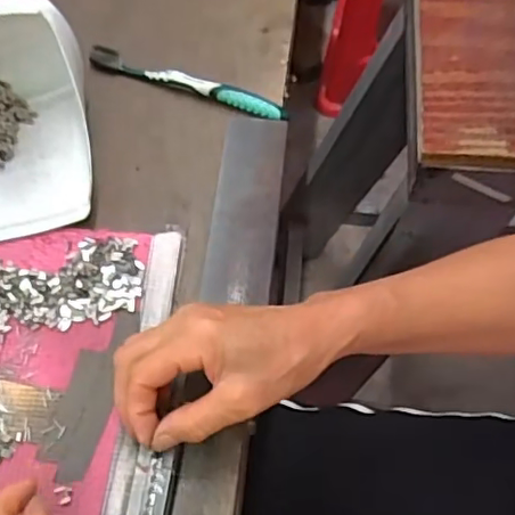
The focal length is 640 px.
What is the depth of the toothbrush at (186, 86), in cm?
54.4
